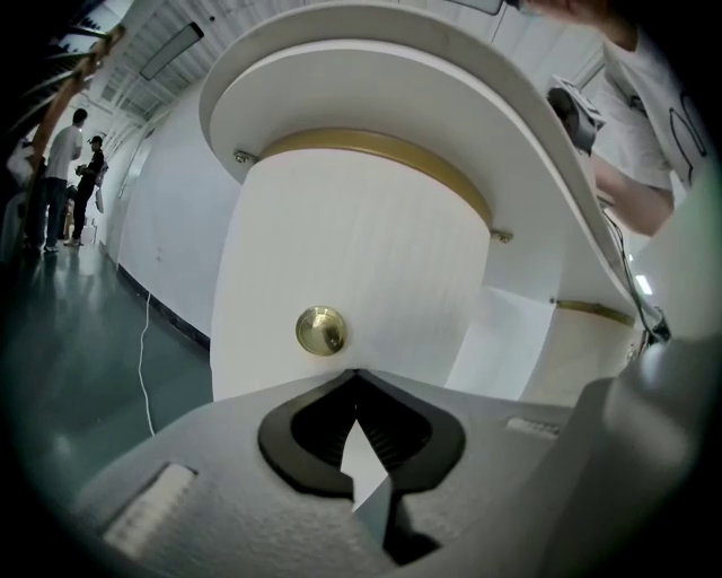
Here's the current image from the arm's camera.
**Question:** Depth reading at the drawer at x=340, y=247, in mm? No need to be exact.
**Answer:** 98 mm.

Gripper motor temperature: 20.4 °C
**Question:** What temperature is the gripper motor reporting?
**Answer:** The gripper motor is reporting 20.4 °C.

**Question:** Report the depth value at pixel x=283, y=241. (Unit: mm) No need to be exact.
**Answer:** 98 mm.

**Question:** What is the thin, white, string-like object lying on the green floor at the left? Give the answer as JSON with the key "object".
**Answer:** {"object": "cable"}

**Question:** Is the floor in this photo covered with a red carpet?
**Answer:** No, the floor is not covered with a red carpet.

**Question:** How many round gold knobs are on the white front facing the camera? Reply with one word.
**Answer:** One

